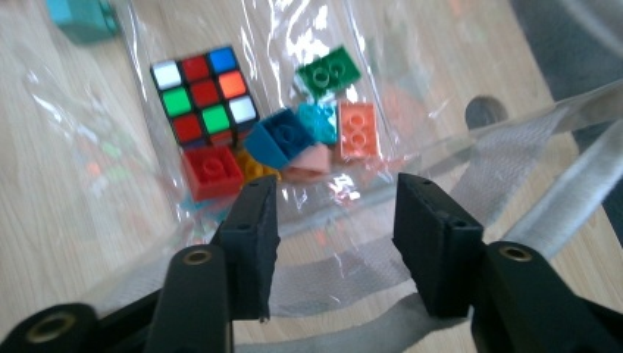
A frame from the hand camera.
The actual distance between the red block at (215,177) and the puzzle cube at (209,106) is close to 4.6 cm.
A gripper closing on the red block at (215,177) needs an opening of about 3.3 cm.
The distance from the camera to the puzzle cube at (209,106) is 20.8 cm.
The puzzle cube at (209,106) is roughly 5.3 cm across.
